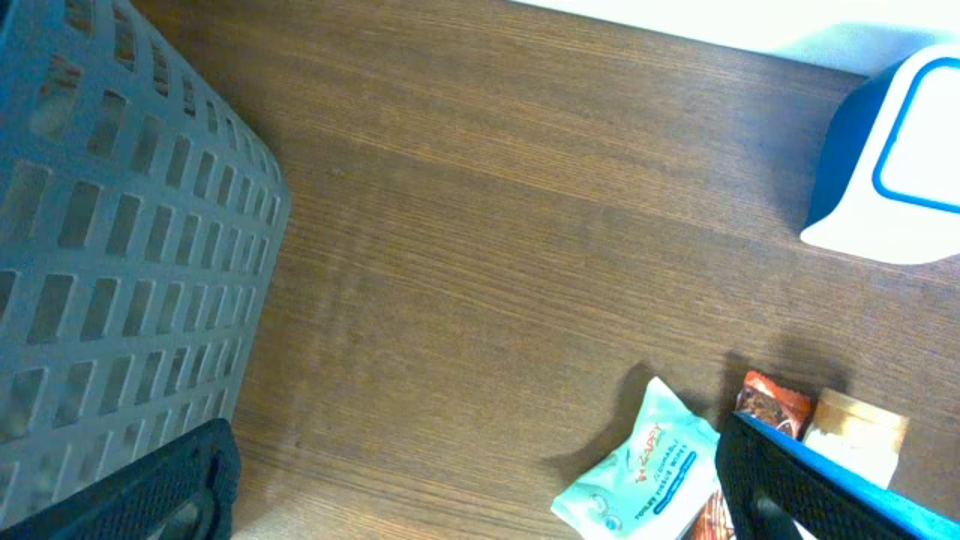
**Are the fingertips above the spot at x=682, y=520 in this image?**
Yes.

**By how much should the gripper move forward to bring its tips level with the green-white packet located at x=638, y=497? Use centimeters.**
About 16.6 cm.

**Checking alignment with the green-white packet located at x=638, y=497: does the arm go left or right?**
For the green-white packet located at x=638, y=497, it's right.

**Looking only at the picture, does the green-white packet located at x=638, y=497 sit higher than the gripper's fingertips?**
No.

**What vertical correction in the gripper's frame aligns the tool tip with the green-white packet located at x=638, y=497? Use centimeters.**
Move 22.0 cm down.

